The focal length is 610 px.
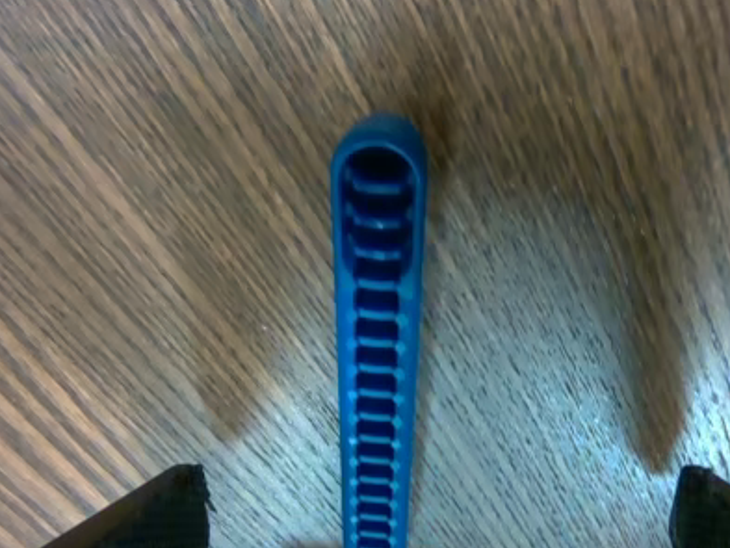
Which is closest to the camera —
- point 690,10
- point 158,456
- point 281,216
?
point 690,10

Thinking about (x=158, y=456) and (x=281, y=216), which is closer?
(x=281, y=216)

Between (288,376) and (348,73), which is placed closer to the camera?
(348,73)

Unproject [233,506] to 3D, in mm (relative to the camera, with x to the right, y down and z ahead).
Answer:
(-24, 43, 114)

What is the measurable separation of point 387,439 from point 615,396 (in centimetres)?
3.6

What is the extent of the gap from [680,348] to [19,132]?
9.5 centimetres

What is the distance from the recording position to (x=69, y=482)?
0.117m

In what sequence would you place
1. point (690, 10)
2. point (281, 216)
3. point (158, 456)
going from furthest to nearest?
point (158, 456) → point (281, 216) → point (690, 10)

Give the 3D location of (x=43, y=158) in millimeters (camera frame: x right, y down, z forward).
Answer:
(-42, -15, 85)

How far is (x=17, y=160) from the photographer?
3.37 inches

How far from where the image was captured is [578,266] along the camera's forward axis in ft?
0.261

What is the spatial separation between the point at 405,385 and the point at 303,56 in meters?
0.044

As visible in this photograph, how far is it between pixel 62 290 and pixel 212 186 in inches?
1.21

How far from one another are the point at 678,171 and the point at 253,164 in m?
0.054

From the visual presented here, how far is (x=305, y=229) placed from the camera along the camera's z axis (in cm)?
8.4

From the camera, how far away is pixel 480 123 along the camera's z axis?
7.3 centimetres

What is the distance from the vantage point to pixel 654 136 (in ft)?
0.229

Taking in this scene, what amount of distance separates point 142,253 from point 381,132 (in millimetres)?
42

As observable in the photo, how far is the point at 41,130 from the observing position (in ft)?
0.272

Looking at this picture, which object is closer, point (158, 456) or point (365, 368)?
point (365, 368)

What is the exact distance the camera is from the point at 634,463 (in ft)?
0.312

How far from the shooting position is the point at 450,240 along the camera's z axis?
0.081m

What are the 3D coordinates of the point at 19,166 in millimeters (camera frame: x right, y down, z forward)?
(-45, -14, 86)
